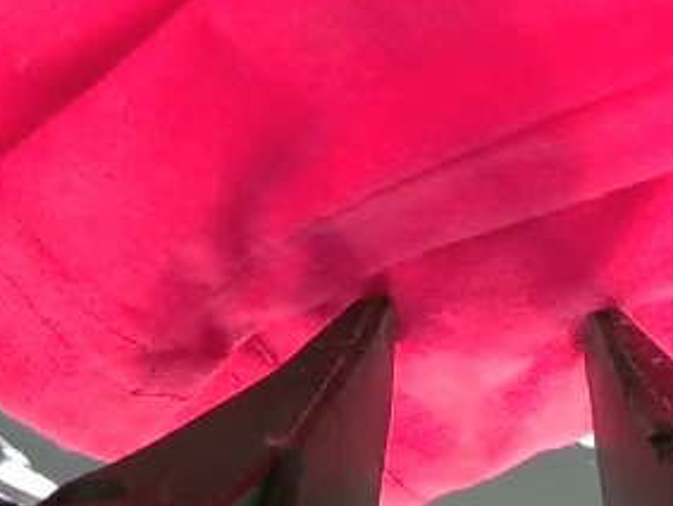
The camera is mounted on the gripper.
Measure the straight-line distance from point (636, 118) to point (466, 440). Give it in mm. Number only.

72

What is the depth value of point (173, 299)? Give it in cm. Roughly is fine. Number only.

15

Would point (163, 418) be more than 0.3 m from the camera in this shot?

No.

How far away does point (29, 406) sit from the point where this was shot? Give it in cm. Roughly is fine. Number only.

17

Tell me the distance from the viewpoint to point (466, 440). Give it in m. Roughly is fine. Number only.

0.16

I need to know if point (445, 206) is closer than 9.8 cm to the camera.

No.

